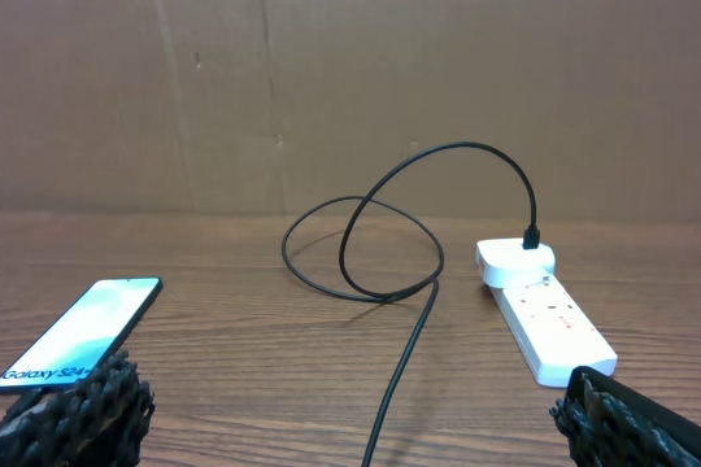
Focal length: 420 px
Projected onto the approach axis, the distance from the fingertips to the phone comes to 244 millimeters.
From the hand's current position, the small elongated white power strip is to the right.
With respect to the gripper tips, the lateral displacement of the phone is 256 millimeters left.
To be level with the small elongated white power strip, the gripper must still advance 200 millimeters.
